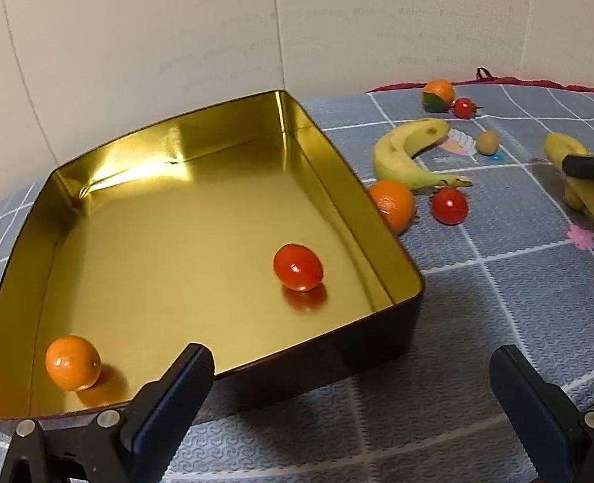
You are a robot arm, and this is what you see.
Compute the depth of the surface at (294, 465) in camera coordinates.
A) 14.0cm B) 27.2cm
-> A)
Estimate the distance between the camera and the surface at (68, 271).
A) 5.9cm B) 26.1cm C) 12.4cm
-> B)
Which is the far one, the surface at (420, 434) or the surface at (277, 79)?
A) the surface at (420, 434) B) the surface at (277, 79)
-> B)
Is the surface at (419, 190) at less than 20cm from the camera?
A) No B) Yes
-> A)
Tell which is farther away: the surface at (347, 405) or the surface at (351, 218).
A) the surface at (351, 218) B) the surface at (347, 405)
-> A)
